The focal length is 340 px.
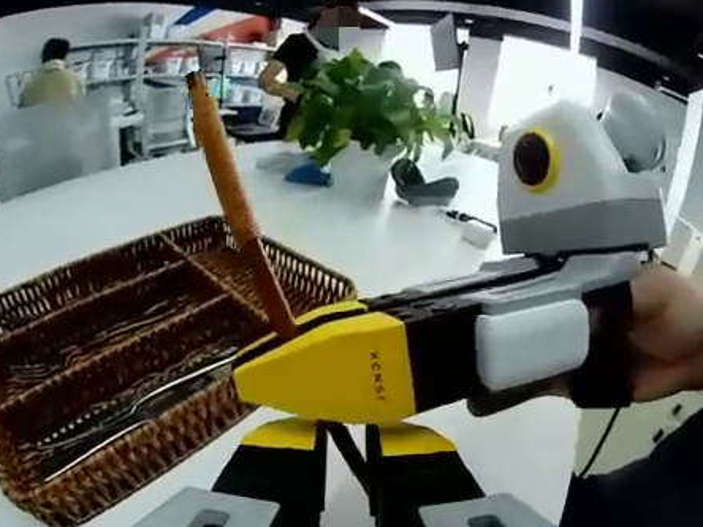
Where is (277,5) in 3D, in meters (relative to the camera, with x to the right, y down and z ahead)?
(-1.135, -3.954, 3.920)

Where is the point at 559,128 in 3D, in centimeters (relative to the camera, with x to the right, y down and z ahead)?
(8.2, -5.2, 10.5)

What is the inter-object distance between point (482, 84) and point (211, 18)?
4.00m

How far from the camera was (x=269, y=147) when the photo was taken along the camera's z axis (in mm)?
1170

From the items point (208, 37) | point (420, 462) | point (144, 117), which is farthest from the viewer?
point (208, 37)

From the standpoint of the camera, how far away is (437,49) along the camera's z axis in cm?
174.2

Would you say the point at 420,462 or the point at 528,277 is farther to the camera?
the point at 528,277

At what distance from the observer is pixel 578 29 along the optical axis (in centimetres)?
224.1

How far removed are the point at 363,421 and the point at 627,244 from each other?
10.9 cm

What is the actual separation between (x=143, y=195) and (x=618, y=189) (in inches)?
31.02

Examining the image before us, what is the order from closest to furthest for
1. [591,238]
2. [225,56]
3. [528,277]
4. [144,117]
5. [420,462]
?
[420,462] < [591,238] < [528,277] < [144,117] < [225,56]

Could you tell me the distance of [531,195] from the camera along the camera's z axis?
12.4cm

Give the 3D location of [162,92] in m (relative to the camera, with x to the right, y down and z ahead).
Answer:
(-1.471, -1.312, 2.040)

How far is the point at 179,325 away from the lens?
0.826ft

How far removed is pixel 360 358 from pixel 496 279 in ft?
0.26

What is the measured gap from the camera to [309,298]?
0.37 metres

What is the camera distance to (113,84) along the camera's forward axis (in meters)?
3.03

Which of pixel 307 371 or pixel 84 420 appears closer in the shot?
pixel 307 371

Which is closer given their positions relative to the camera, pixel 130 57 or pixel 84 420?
pixel 84 420

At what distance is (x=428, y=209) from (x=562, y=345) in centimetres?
69.2

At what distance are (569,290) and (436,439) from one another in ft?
0.18

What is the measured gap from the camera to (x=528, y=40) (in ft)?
10.69

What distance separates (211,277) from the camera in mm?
307
